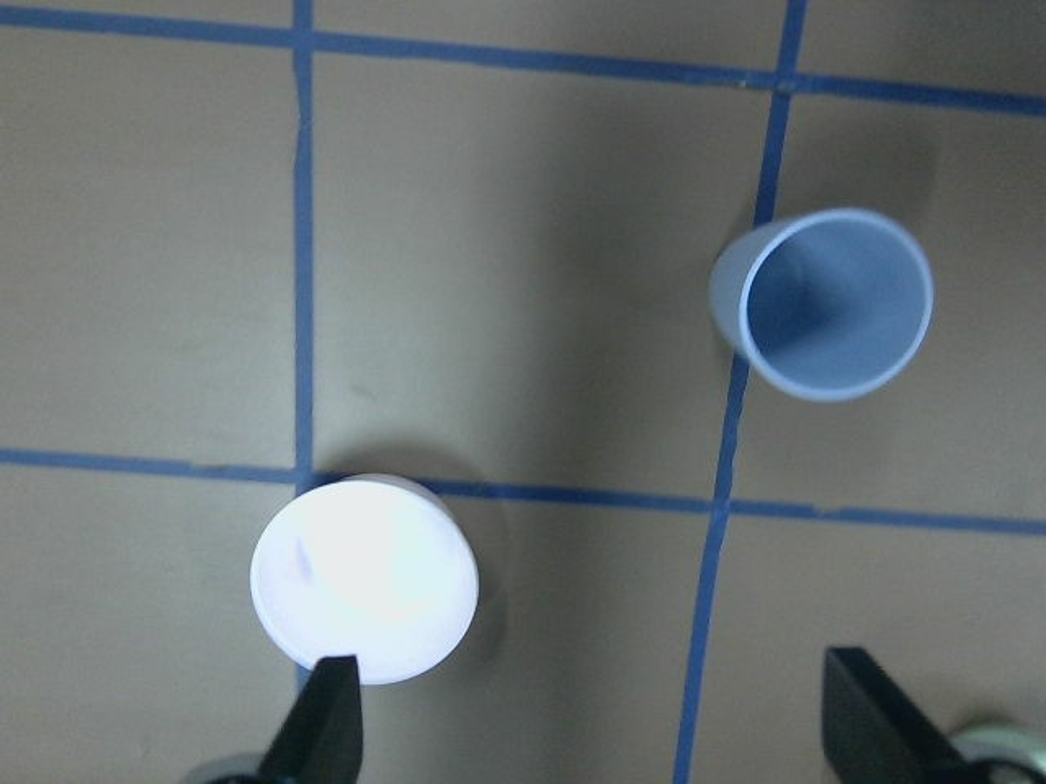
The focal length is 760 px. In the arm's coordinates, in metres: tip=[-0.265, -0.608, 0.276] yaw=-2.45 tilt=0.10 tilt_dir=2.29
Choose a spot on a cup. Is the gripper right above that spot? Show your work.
Cup: at (822, 294)
Where the gripper would land: (550, 396)
Offset right in the picture ≈ 0.137 m
Offset up in the picture ≈ 0.056 m
Picture right, in the arm's axes = (cos(yaw), sin(yaw)) = (cos(-2.45), sin(-2.45)) = (-0.770, -0.638)
Picture up, in the arm's axes = (-sin(yaw), cos(yaw)) = (0.638, -0.770)
Move = offset right × picture right + offset up × picture up = 0.137 × (-0.770, -0.638) + 0.056 × (0.638, -0.770) = (-0.070, -0.131) m
Goal = tip + move = (-0.265, -0.608) + (-0.070, -0.131) = (-0.335, -0.739) m
Distance to move = √((-0.070)² + (-0.131)²) = 0.149 m
Lined up (within 0.02 m)? 0.149 ≥ 0.02, so no
